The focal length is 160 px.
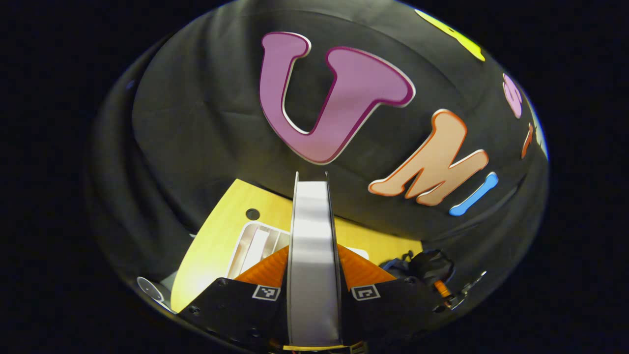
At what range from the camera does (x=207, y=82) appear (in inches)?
10.79

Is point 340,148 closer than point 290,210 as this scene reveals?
Yes

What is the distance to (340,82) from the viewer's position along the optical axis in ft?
0.66

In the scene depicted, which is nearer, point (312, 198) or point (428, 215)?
point (312, 198)

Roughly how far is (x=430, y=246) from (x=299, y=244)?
1057mm

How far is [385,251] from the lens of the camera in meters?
0.64

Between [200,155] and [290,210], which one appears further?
[290,210]

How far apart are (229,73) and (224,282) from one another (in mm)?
455

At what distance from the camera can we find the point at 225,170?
0.54 m

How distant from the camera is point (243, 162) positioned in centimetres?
49.8

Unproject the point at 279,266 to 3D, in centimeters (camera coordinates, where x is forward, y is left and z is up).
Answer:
(9.7, 2.6, -7.2)

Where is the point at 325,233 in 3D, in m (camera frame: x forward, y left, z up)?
(0.128, -0.010, -0.052)

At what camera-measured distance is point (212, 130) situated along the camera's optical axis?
0.40 m

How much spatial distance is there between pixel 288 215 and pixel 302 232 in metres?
0.50

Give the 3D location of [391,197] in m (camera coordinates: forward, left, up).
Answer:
(0.472, -0.257, -0.067)

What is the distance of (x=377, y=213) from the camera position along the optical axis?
56.1 cm

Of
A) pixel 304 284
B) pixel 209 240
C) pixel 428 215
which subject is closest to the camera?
pixel 304 284

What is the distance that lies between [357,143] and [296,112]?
168 mm

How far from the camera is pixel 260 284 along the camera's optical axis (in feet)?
0.23

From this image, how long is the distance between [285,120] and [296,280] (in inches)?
14.20

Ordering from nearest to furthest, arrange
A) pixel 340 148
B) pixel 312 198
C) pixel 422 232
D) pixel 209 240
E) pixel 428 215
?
pixel 312 198, pixel 340 148, pixel 209 240, pixel 428 215, pixel 422 232

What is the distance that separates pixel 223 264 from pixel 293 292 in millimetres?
468

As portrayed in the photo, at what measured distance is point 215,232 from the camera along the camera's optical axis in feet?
1.43
